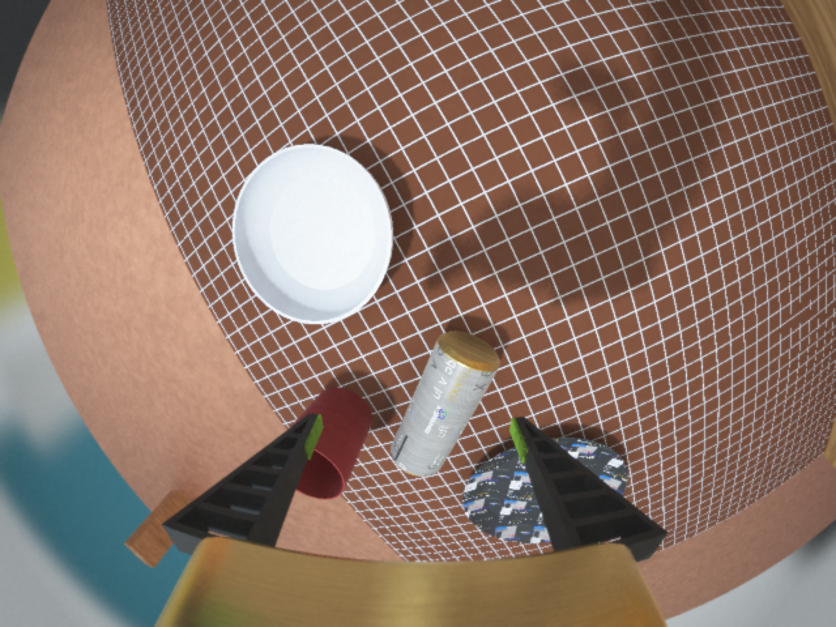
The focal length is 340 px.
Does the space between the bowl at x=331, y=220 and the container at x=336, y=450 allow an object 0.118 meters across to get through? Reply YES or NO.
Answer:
NO.
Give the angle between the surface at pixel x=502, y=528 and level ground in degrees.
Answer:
Approximately 29 degrees.
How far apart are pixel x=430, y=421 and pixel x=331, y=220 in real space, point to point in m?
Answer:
Approximately 0.182 meters.
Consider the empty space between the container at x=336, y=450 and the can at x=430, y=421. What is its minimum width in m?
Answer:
Approximately 0.026 meters.
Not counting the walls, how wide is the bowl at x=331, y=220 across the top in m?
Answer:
Approximately 0.137 meters.
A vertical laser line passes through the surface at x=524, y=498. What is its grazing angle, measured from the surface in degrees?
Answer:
Approximately 90 degrees.
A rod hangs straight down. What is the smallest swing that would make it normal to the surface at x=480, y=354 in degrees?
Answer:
Approximately 90 degrees.
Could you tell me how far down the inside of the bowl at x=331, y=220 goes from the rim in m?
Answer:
Approximately 0.029 meters.
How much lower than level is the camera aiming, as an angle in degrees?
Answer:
Approximately 67 degrees.
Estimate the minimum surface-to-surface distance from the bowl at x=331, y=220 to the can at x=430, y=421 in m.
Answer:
Approximately 0.060 meters.
